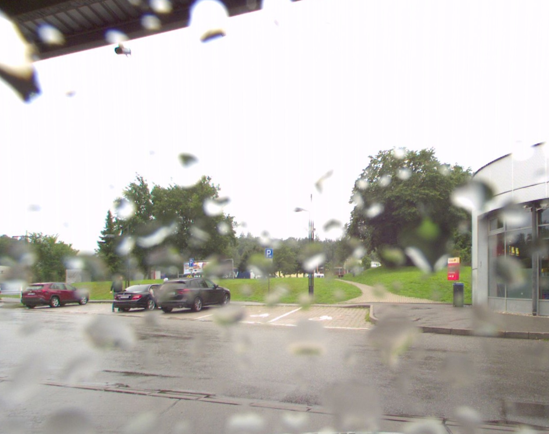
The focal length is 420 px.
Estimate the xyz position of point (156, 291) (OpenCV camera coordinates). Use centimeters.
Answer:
(-623, 404, 2360)

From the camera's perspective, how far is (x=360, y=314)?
15.7m

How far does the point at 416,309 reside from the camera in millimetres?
15456

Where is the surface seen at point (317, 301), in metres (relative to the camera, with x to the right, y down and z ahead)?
(2.34, 4.54, 22.45)

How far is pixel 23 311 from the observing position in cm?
2610

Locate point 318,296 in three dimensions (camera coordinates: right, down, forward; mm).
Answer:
(2656, 4604, 24313)

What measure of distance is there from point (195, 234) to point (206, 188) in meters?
5.65

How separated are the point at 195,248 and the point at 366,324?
45069 mm

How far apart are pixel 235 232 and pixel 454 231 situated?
1123 inches

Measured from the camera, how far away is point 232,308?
867 inches

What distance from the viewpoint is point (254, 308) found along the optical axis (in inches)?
824

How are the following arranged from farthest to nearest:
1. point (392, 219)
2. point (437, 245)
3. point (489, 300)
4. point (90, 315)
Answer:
point (392, 219) > point (437, 245) > point (90, 315) > point (489, 300)

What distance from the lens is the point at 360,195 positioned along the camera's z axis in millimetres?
42903

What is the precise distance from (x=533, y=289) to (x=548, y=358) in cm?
670

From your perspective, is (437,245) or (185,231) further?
(185,231)

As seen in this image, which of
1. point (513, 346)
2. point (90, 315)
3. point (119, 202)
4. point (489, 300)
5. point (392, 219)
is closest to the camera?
point (513, 346)

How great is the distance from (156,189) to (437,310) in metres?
42.1

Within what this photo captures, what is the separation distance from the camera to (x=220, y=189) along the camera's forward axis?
191ft

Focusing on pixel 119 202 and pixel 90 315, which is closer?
pixel 90 315

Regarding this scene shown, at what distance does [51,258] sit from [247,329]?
245 feet

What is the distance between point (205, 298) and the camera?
2114 centimetres

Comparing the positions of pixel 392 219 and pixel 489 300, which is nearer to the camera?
pixel 489 300

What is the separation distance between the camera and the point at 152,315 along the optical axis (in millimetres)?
19740
